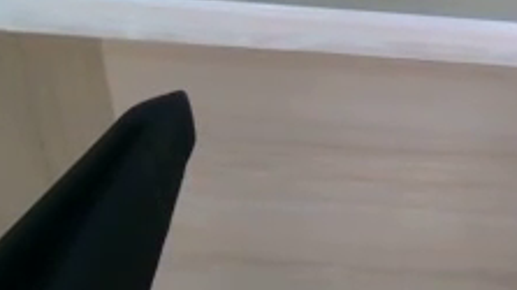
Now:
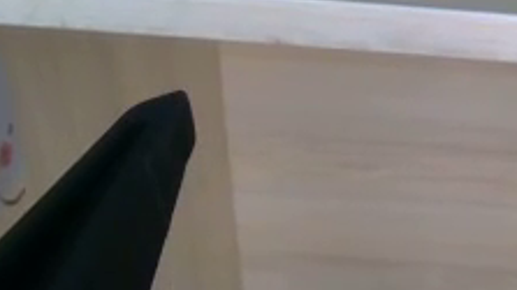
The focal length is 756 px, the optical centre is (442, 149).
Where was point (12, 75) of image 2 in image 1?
out of view
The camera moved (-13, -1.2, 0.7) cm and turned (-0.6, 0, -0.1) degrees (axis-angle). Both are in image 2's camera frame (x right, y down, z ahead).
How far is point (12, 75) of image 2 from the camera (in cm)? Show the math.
Match in image 1: out of view, so can't triangulate
Depth: about 37.8 cm
